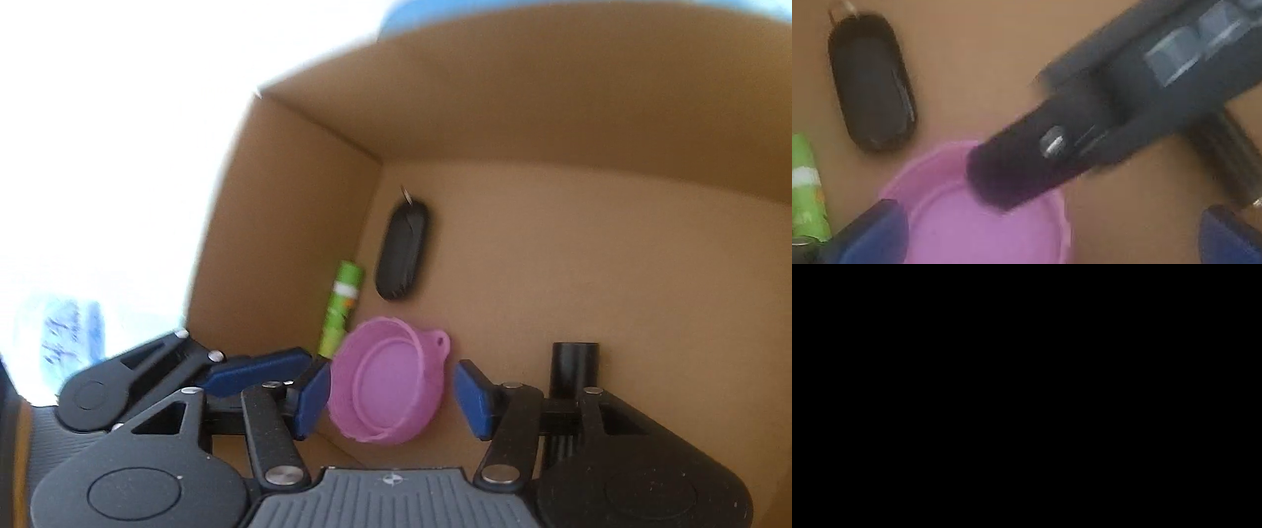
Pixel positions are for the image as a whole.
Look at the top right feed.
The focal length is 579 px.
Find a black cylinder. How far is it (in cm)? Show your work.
Location: (1236, 164)
Opposite edges: (1212, 178), (1255, 146)
Apparent span = √((1255 - 1212)² + (178 - 146)²) = 54 px
True span ≈ 2.1 cm
Depth = focal length · true span / apparent span = 579 · 2.1 / 54 = 22.5 cm
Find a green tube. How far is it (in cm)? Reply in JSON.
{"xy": [803, 186], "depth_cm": 19.3}
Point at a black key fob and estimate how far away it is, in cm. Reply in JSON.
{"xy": [872, 79], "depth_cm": 21.5}
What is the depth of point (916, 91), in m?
0.222
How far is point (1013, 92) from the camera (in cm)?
22.5
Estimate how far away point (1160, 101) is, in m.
0.090
